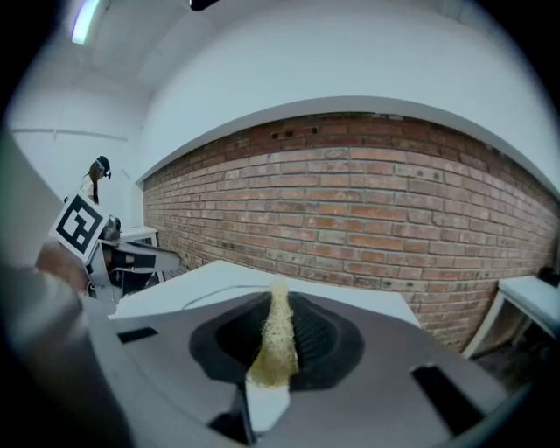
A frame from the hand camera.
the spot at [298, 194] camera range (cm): 56.2
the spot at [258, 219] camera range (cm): 65.1
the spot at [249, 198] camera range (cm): 65.9
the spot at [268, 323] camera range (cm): 9.4
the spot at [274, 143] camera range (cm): 57.8
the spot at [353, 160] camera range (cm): 45.9
